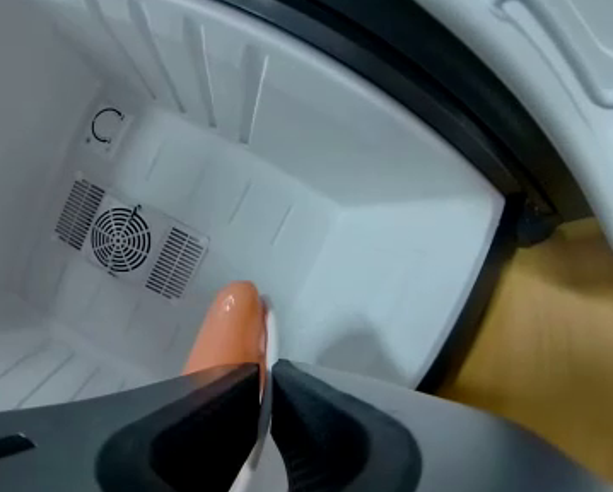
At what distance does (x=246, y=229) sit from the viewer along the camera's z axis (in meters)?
0.337

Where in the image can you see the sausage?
[227, 328]

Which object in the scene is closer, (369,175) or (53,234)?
(369,175)

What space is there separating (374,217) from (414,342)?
0.144 m

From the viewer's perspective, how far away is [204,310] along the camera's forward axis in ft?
1.090

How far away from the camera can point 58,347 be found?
0.251 m

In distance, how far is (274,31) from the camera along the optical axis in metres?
0.107

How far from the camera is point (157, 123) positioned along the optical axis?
28.5 cm

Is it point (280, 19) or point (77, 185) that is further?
point (77, 185)

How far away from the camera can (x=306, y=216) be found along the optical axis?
0.356 m

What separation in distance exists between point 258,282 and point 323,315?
0.353 ft

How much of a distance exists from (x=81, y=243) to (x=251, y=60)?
12.92 inches

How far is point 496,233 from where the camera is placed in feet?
0.518

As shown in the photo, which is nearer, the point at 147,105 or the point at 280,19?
the point at 280,19

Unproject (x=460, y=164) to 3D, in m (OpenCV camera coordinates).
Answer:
(0.095, -0.048, 0.145)

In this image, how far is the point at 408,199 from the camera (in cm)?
21.9

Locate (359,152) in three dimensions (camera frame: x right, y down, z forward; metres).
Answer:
(0.041, -0.071, 0.191)

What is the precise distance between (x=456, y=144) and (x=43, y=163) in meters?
0.435
